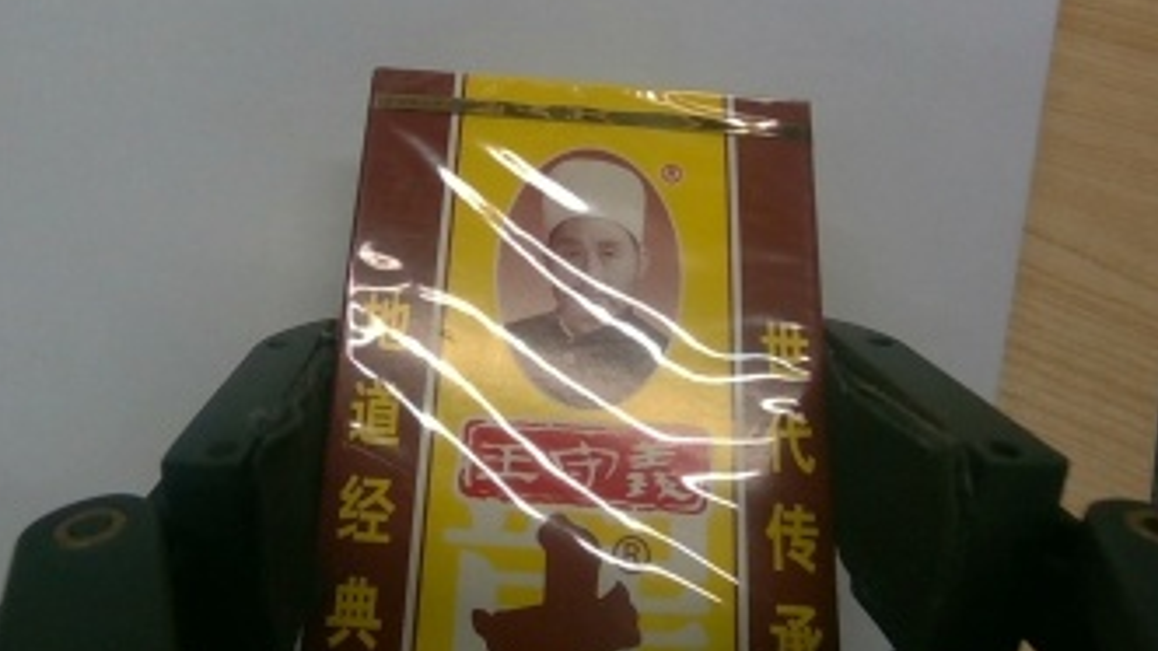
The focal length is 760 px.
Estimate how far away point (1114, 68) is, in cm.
15.3
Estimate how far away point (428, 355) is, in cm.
8.2
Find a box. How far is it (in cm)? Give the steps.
Location: (579, 519)
Opposite edges: (334, 409), (820, 409)
Apparent size = 820 - 334 = 486 px
Physical size ≈ 5.2 cm
Depth = focal length × physical size / apparent size = 760 × 5.2 / 486 = 8.1 cm
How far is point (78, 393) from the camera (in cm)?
11.3
